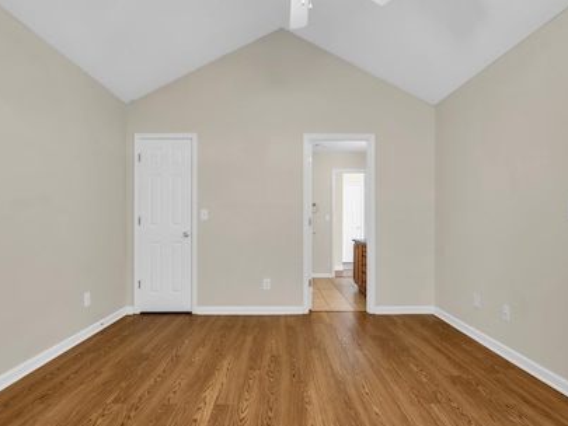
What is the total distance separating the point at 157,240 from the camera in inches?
151

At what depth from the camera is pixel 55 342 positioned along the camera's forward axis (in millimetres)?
2636

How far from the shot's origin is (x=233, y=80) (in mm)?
3866

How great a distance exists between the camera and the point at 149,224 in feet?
12.6

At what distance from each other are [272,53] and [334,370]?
10.8 feet

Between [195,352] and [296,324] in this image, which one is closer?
[195,352]

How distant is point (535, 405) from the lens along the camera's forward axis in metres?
1.92

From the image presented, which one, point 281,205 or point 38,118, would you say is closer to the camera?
point 38,118

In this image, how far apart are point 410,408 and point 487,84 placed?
8.65 feet

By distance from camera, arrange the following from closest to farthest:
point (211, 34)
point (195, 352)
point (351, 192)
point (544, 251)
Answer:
point (544, 251) < point (195, 352) < point (211, 34) < point (351, 192)

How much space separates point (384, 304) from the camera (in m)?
3.84

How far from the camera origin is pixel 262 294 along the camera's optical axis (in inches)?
151

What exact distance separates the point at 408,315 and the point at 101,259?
10.7 feet

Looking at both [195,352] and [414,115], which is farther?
[414,115]

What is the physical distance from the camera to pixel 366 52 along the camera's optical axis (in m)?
3.52

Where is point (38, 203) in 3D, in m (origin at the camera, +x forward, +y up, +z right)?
(2.48, 0.06, -1.78)

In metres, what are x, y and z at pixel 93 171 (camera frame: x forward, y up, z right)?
(3.19, 0.38, -1.78)

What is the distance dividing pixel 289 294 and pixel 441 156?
89.3 inches

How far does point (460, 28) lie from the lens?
8.74 feet

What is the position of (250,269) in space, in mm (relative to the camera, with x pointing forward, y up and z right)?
(3840, -644, -379)

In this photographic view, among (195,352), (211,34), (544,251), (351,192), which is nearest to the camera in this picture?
(544,251)

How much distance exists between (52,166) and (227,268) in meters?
1.94

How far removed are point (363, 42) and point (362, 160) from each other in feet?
11.3
